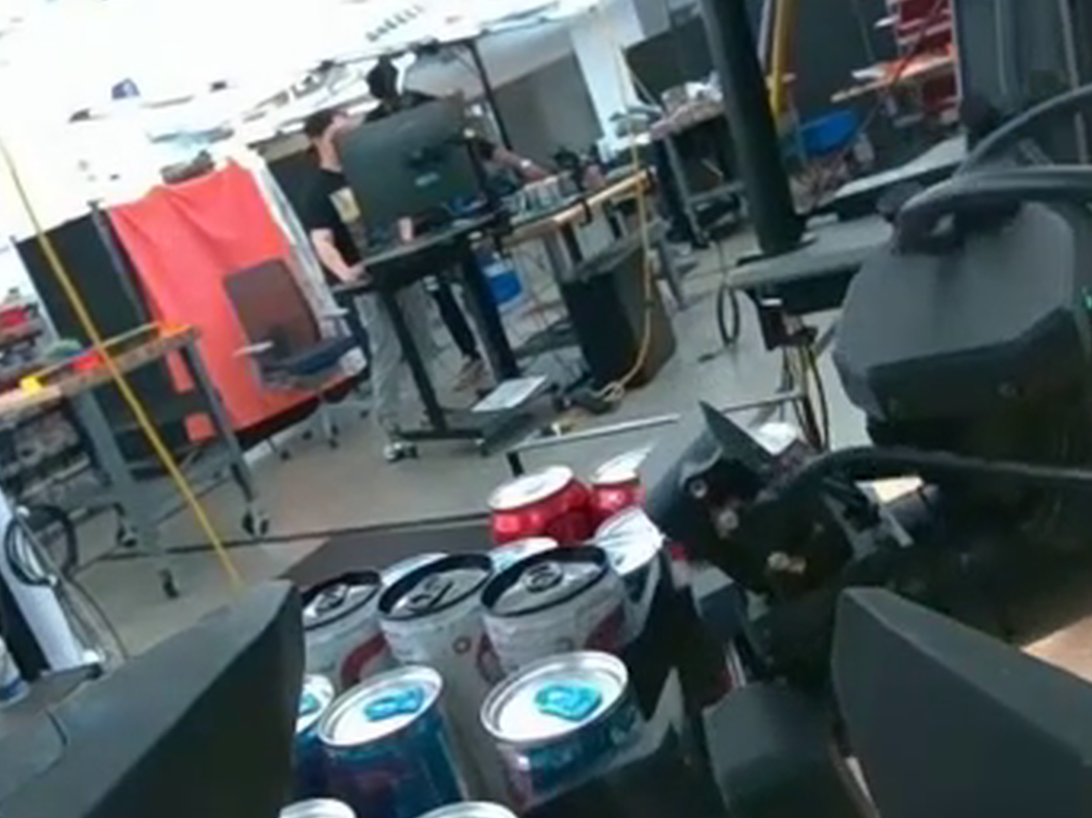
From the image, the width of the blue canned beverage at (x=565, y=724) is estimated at 0.049 m.
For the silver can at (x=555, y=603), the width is 0.054 m.
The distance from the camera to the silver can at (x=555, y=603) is 0.390 m.
